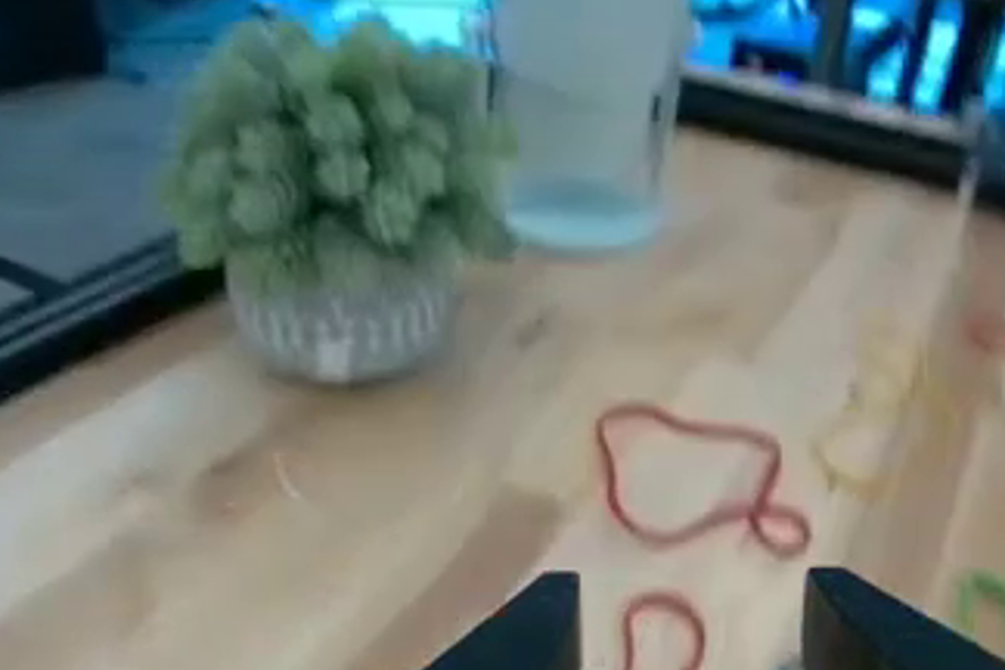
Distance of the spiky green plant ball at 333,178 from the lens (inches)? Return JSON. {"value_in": 14.2}
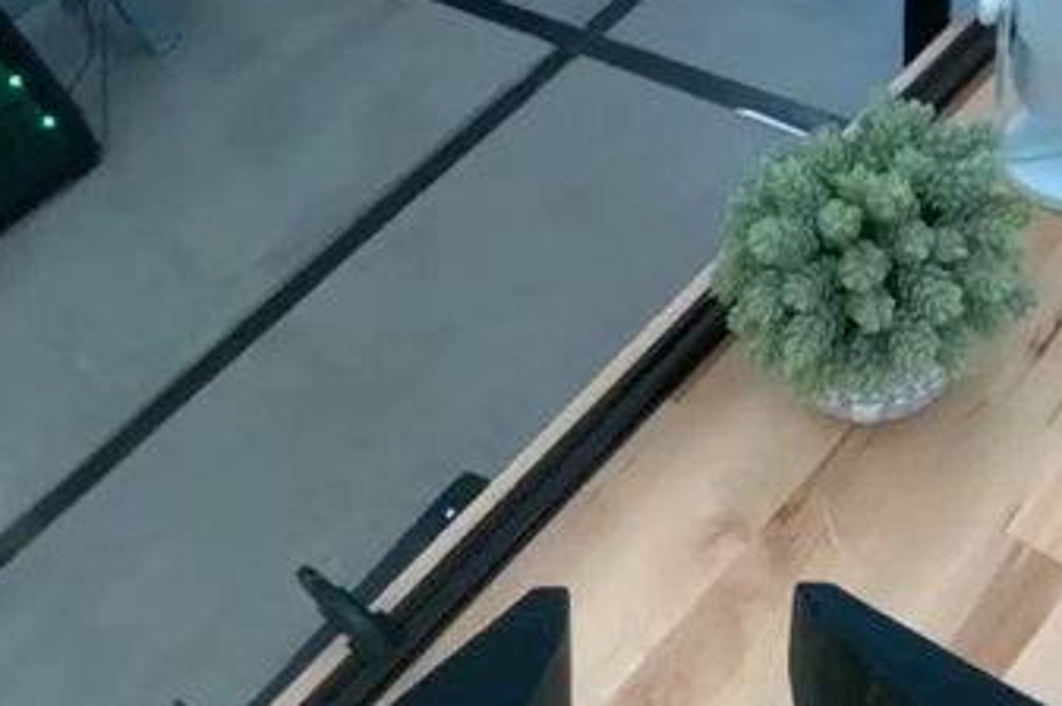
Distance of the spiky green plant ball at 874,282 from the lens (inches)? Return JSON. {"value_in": 16.9}
